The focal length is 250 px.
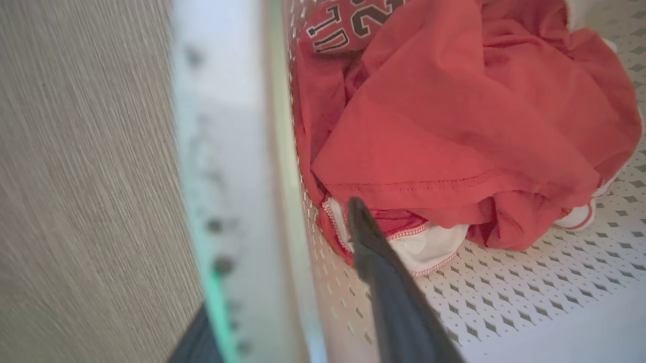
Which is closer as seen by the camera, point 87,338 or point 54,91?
point 54,91

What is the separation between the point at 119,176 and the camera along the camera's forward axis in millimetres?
187

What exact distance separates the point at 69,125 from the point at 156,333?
19.4cm

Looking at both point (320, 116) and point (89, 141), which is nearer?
point (320, 116)

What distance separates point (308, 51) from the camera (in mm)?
135

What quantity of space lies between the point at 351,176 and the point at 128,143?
17.0 cm

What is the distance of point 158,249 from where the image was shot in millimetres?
206

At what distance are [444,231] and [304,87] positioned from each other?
5.05 inches

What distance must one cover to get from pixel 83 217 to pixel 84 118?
7.8cm

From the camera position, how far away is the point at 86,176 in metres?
0.183

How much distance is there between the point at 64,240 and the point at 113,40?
0.162 meters

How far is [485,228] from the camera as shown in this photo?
18.2cm

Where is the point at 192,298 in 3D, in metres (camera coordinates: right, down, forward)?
(-0.117, 0.114, 0.222)

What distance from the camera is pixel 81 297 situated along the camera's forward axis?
203mm

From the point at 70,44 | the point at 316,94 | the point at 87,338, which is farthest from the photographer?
the point at 87,338

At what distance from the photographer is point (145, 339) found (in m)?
0.223

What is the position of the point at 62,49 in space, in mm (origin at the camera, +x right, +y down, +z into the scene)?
(-180, -86, 163)

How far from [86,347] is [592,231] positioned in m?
0.449

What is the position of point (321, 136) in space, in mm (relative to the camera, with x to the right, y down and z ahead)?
(0, -22, 147)

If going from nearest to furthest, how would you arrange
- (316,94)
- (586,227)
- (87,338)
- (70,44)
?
(316,94), (70,44), (586,227), (87,338)

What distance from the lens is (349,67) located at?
143 mm

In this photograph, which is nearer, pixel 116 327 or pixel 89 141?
pixel 89 141

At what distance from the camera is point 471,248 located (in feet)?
0.613
